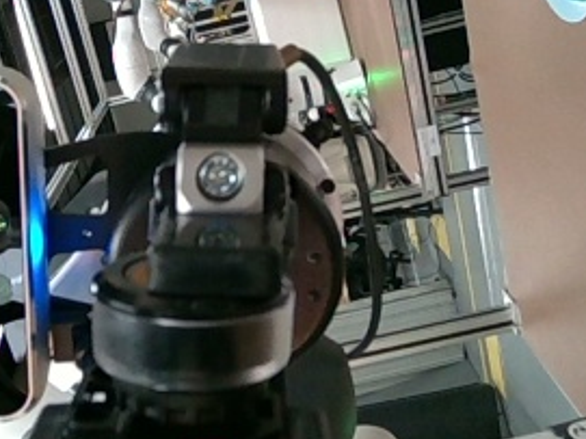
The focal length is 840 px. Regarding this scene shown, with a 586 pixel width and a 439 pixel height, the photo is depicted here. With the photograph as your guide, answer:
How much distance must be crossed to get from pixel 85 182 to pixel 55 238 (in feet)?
0.088

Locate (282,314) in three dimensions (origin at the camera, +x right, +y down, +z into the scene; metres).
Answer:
(-0.002, 0.016, 0.147)

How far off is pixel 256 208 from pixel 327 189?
10.8 cm

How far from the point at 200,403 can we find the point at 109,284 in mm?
26

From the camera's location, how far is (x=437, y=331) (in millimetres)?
1610

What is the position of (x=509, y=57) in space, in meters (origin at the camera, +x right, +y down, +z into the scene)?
(0.312, -0.236, 1.217)

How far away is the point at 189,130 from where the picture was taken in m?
0.180

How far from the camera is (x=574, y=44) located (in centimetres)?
95.9

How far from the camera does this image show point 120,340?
5.58 inches

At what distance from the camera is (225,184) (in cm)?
17.3

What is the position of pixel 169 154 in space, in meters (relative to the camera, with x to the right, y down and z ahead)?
(-0.041, -0.022, 0.277)

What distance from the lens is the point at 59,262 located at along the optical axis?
0.307m

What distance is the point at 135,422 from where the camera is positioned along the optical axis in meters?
0.144

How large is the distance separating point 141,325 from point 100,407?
21 mm

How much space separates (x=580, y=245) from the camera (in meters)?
1.121

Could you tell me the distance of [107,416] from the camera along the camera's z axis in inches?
5.83
